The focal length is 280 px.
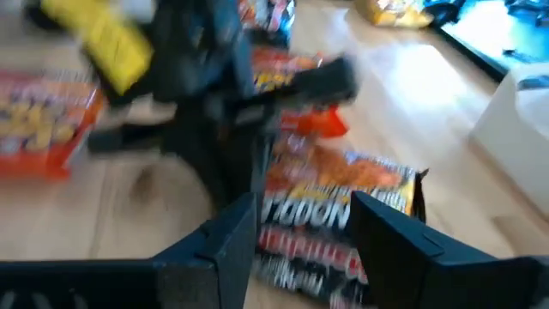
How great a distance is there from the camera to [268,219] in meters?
0.189

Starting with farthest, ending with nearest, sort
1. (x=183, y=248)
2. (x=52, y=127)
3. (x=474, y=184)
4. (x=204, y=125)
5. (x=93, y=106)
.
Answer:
(x=474, y=184) → (x=93, y=106) → (x=52, y=127) → (x=204, y=125) → (x=183, y=248)

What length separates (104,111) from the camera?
0.276 metres

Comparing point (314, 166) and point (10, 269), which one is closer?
point (10, 269)

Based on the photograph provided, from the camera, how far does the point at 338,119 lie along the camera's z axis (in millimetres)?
271

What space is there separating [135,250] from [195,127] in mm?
98

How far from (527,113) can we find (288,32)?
0.310 metres

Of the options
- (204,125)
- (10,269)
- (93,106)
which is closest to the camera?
(10,269)

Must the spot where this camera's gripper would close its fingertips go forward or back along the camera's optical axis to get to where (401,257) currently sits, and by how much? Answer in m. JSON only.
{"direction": "back", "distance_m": 0.040}

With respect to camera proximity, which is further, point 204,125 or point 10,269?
point 204,125

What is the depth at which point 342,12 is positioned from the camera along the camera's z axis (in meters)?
0.537

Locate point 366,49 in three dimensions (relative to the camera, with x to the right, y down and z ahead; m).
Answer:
(0.138, -0.169, 0.443)

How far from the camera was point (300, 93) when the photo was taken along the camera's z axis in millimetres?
149

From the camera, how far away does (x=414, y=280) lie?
0.209 ft

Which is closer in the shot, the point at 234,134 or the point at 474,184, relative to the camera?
the point at 234,134

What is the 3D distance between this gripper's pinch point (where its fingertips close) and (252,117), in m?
0.079

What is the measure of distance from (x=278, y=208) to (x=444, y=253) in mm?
138

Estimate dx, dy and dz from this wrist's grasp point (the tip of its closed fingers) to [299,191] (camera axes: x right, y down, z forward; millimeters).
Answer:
(4, 8, 92)

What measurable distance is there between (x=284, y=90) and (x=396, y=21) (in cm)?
45.0

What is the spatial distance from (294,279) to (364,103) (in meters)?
0.237

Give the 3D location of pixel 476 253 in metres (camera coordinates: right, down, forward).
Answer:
(0.044, 0.022, 0.062)

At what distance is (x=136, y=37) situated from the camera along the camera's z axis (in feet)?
0.391

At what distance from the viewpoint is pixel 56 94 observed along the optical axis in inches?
9.34

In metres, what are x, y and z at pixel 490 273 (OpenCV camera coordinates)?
(0.033, 0.019, 0.044)

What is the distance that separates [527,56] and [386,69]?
296.0 centimetres

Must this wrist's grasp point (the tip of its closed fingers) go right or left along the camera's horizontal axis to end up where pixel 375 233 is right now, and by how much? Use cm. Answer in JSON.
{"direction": "right", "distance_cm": 1.8}

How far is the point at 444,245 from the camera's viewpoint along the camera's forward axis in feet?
0.212
